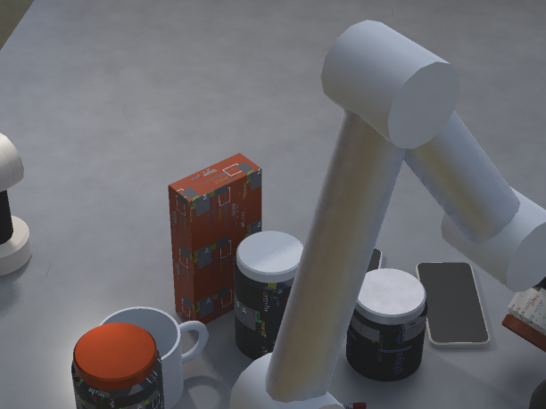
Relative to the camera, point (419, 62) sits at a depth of 0.85 meters.
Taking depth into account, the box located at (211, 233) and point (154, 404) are 0.23 meters apart.
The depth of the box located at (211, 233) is 1.27 meters.
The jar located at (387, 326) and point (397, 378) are 0.08 meters apart.
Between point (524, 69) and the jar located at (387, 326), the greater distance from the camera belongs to point (524, 69).
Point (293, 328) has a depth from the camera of 0.97 meters.
